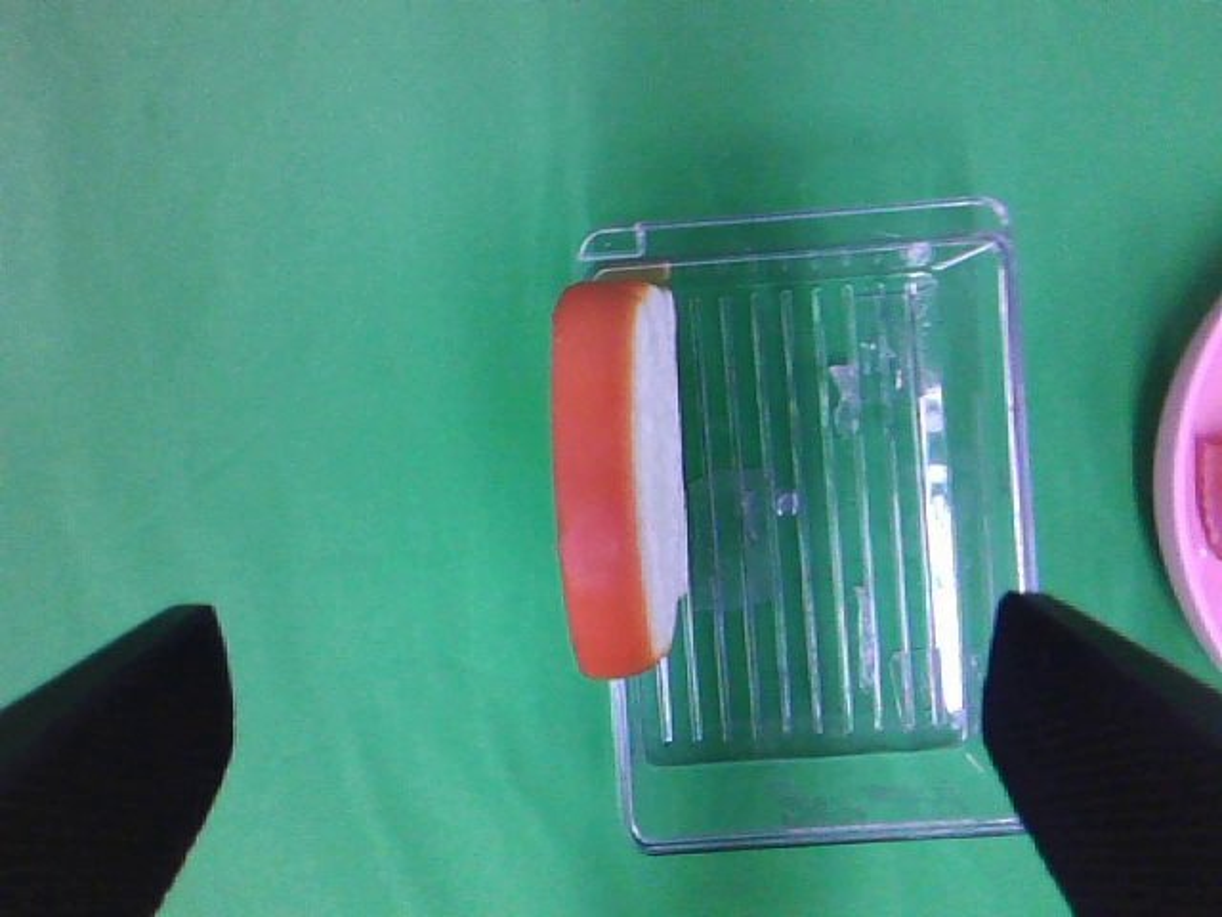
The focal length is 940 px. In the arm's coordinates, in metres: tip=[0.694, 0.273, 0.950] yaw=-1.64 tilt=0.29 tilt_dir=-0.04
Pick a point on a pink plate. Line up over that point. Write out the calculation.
Pink plate: pixel (1190, 428)
Going straight down, the gripper lands at: (602, 529)
Gap right in the picture ≈ 0.192 m
Gap up in the picture ≈ 0.017 m
Picture right, in the arm's axes = (cos(yaw), sin(yaw)) = (cos(-1.64), sin(-1.64)) = (-0.069, -0.998)
Picture up, in the arm's axes = (-sin(yaw), cos(yaw)) = (0.998, -0.069)
Move = gap right * picture right + gap up * picture up = 0.192 * (-0.069, -0.998) + 0.017 * (0.998, -0.069) = (0.004, -0.193) m
New position = tip + move = (0.694, 0.273) + (0.004, -0.193) = (0.698, 0.080) m
Distance to move = sqrt(0.004^2 + (-0.193)^2) = 0.193 m
Already lined up (within 0.02 m)? 0.193 >= 0.02, so no
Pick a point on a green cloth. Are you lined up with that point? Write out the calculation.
Green cloth: pixel (294, 224)
Going straight down, the gripper lands at: (602, 529)
Gap right in the picture ≈ -0.110 m
Gap up in the picture ≈ 0.082 m
Picture right, in the arm's axes = (cos(yaw), sin(yaw)) = (cos(-1.64), sin(-1.64)) = (-0.069, -0.998)
Picture up, in the arm's axes = (-sin(yaw), cos(yaw)) = (0.998, -0.069)
Move = gap right * picture right + gap up * picture up = -0.110 * (-0.069, -0.998) + 0.082 * (0.998, -0.069) = (0.089, 0.104) m
New position = tip + move = (0.694, 0.273) + (0.089, 0.104) = (0.783, 0.377) m
Distance to move = sqrt(0.089^2 + 0.104^2) = 0.137 m
Lined up (within 0.02 m)? 0.137 >= 0.02, so no
